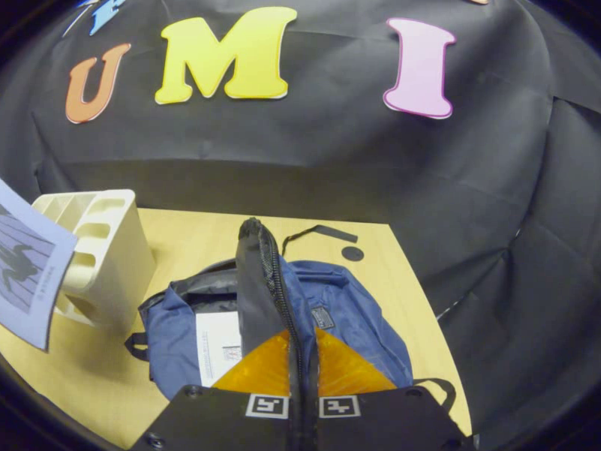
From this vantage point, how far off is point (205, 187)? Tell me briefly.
Around 653 mm.
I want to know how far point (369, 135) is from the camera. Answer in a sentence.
Point (369, 135) sits about 521 mm away.
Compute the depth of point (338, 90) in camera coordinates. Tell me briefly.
Around 467 mm.
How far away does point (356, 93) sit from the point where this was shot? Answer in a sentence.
Its depth is about 464 mm.
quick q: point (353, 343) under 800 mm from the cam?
yes
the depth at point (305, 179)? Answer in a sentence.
It's about 614 mm away.
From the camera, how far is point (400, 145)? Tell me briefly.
Close to 526 mm.
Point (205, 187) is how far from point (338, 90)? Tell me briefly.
Straight line: 449 mm.
